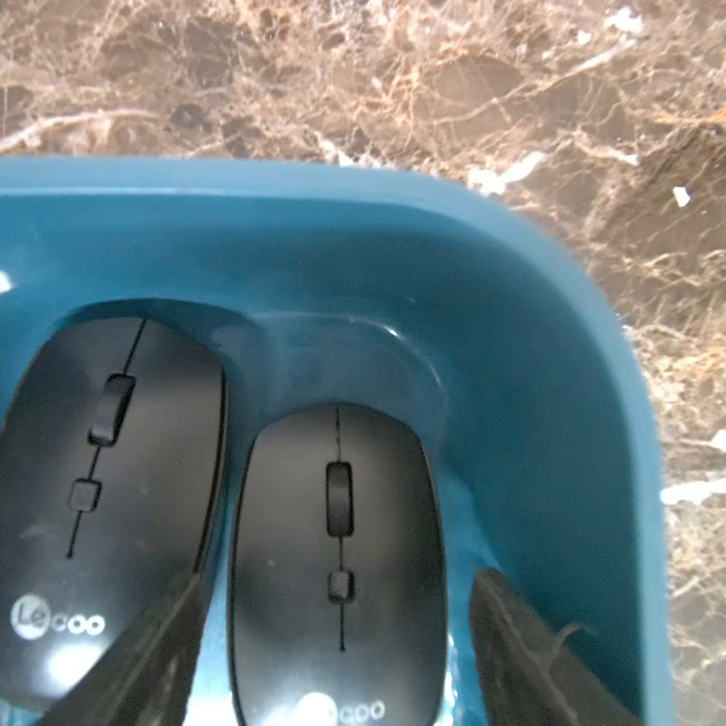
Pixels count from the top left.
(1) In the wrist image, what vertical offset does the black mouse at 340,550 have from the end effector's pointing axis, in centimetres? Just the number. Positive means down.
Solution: -0.8
